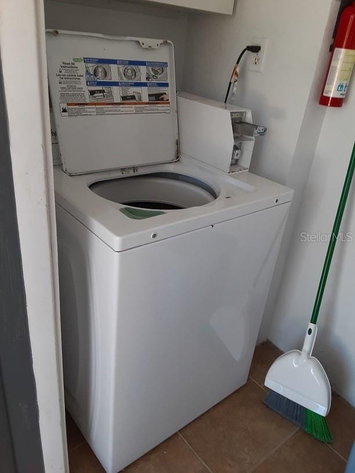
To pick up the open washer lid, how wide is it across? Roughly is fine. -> 0.5 metres
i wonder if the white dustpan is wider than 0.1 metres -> yes
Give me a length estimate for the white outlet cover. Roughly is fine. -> 0.1 metres
